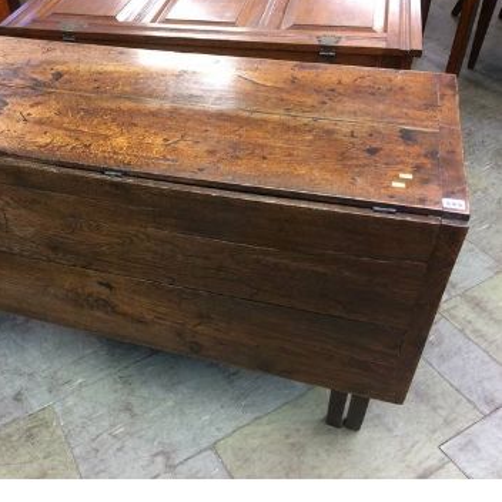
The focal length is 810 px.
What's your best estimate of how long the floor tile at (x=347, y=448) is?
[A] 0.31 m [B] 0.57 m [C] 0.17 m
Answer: B
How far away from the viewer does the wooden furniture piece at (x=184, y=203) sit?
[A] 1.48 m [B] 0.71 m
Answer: A
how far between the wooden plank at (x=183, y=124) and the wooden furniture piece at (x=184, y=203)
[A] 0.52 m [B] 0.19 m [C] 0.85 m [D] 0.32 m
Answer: B
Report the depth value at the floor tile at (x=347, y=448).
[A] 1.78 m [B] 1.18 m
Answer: A
